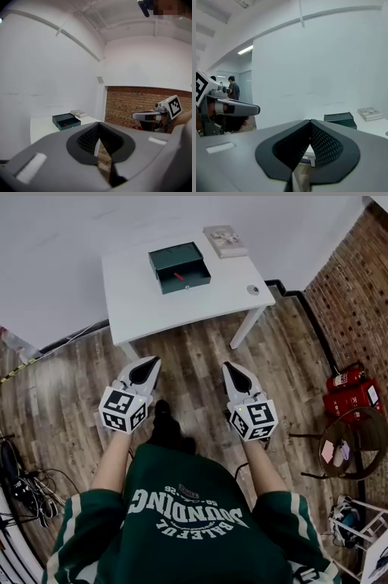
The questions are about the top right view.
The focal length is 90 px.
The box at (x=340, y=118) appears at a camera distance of 24.6 in.
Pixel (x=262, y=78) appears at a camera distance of 52.7 in.
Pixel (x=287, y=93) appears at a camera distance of 45.2 in.
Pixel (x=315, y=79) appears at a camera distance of 37.7 in.
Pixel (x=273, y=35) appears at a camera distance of 46.6 in.
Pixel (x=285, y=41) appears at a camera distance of 43.0 in.
